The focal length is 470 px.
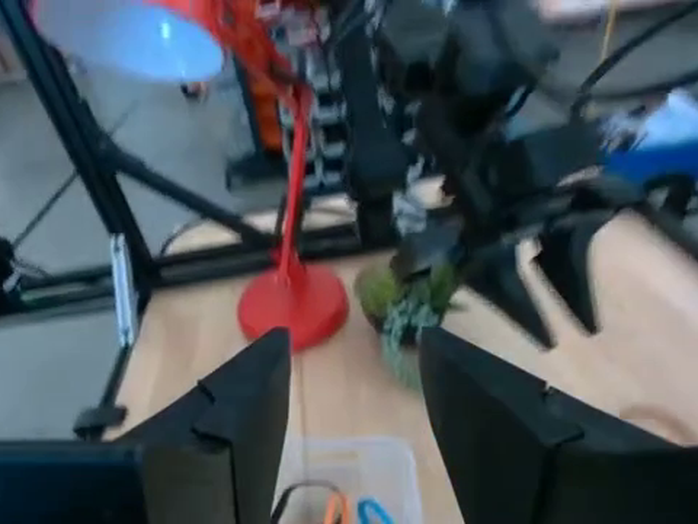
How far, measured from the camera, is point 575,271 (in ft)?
1.107

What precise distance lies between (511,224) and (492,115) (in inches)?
3.08

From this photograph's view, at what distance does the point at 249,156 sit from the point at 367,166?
2.349 meters

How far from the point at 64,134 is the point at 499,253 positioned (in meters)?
0.518

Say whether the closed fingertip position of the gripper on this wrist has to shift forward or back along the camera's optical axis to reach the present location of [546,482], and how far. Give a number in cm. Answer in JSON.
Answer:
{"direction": "back", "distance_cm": 4.8}

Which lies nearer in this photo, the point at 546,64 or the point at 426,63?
the point at 546,64

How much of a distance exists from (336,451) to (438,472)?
96 millimetres

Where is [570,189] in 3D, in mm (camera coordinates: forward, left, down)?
(354, -158, -52)

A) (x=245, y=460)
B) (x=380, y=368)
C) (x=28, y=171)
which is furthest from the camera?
(x=28, y=171)

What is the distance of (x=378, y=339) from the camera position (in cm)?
56.8

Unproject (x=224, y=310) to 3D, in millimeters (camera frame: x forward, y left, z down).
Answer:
(644, 174, 68)

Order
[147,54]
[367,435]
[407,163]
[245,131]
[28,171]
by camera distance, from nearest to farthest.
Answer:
[147,54], [367,435], [407,163], [245,131], [28,171]

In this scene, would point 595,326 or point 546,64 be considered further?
point 595,326

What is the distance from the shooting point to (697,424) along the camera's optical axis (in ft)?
1.450

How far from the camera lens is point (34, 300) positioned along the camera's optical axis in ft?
2.285

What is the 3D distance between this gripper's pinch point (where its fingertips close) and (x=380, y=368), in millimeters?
434

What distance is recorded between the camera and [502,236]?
1.064 ft

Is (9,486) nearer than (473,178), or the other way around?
(9,486)

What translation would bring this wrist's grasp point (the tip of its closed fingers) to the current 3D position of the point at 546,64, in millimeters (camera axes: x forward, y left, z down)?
(184, -116, -137)

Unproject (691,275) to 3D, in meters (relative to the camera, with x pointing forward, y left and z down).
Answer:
(0.593, -0.404, 0.017)

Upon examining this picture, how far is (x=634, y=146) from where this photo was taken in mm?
2193

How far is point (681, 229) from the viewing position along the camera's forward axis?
64.6 cm

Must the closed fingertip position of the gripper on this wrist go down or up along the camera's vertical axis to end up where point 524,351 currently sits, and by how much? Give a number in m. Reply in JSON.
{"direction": "down", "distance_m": 0.078}

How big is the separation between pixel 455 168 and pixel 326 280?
0.306 meters

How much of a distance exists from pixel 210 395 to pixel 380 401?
0.448 m

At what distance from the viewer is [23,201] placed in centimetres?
303.3

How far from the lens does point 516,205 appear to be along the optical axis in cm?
33.2
